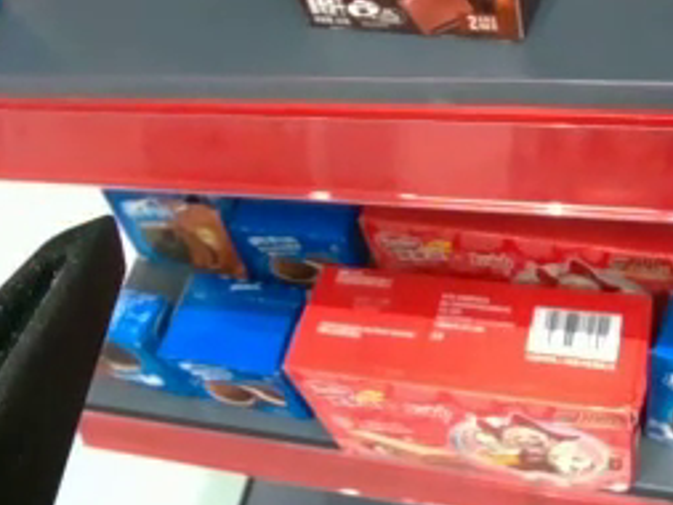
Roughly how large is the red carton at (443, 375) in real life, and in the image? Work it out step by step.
Physical span ~ 23.7 cm
Opposite edges: (288, 361), (643, 394)
Span in the image = sqrt((643 - 288)**2 + (394 - 361)**2) = 357 px
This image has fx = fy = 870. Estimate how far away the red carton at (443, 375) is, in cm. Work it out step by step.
Distance from the camera = focal length * physical span / span in the image = 870 * 23.7 / 357 = 57.8 cm
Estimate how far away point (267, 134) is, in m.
0.346
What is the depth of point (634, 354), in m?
0.549
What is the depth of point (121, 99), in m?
0.363
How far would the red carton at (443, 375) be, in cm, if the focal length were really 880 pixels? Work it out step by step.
Distance from the camera = focal length * physical span / span in the image = 880 * 23.7 / 357 = 58.4 cm
